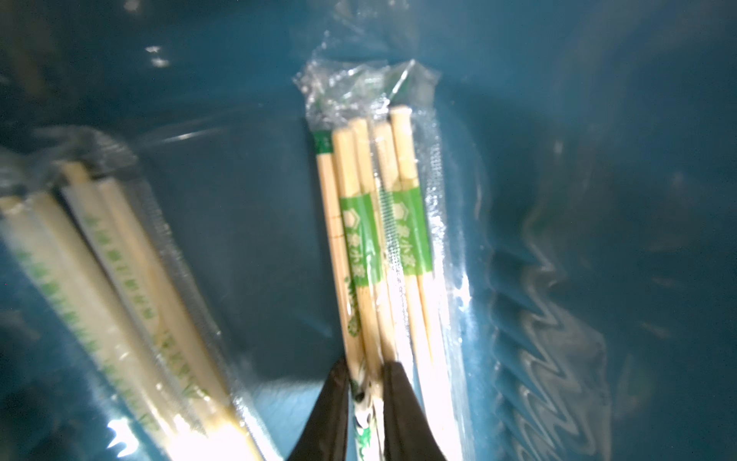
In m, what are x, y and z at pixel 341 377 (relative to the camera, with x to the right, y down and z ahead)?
(-0.009, 0.045, 0.084)

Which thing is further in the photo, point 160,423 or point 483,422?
point 483,422

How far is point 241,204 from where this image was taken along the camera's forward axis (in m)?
0.074

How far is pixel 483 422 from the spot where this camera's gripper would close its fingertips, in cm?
6.2

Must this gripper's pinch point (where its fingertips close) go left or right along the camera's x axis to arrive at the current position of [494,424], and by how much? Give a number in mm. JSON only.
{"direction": "right", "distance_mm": 56}

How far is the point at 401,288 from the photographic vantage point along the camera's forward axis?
85 mm

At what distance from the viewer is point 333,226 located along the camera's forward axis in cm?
7.6

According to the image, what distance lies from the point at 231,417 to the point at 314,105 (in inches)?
3.99

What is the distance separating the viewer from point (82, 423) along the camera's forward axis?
76 mm

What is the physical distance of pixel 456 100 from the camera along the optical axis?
0.071 meters

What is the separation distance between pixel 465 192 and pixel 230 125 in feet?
0.230

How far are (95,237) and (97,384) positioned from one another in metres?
0.045

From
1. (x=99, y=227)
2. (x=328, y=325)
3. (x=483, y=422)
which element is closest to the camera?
(x=99, y=227)

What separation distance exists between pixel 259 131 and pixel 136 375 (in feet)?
0.254

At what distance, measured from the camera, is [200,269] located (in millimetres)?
76

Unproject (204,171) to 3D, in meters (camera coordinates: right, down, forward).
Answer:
(-0.044, -0.014, 0.069)

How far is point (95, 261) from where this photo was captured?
0.227 ft

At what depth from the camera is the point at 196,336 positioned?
0.262ft

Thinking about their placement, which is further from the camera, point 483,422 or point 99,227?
point 483,422

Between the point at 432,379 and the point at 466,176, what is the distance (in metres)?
0.069

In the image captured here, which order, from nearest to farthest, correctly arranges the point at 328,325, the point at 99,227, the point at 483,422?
the point at 99,227
the point at 328,325
the point at 483,422

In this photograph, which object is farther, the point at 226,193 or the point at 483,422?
the point at 483,422

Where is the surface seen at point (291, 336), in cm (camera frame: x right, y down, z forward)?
(-2.6, 3.5, 8.8)

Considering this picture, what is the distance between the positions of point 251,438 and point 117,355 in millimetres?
52

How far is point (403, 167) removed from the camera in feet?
0.243

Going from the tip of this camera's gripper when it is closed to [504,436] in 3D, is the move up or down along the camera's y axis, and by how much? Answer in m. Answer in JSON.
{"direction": "down", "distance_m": 0.036}

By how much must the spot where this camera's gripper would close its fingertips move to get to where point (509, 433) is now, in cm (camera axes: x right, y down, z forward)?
(6.1, 3.2, 1.5)
